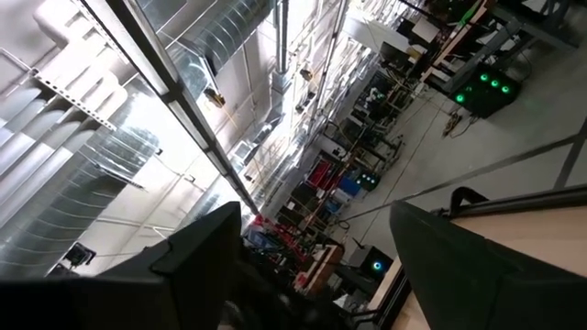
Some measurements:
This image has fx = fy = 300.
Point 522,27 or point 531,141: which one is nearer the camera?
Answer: point 531,141
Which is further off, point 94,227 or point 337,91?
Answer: point 337,91
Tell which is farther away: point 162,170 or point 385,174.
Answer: point 385,174
